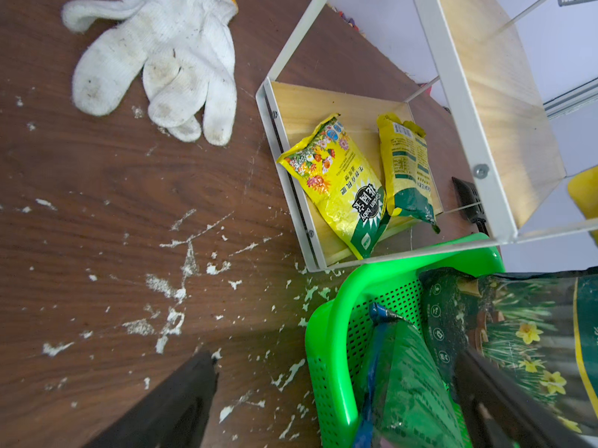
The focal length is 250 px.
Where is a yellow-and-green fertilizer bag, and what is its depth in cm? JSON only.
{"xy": [324, 161], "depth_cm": 25.8}
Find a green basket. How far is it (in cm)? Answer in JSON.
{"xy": [329, 329], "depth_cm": 17.8}
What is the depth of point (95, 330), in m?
0.172
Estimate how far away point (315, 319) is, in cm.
25.6
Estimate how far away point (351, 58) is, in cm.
44.5
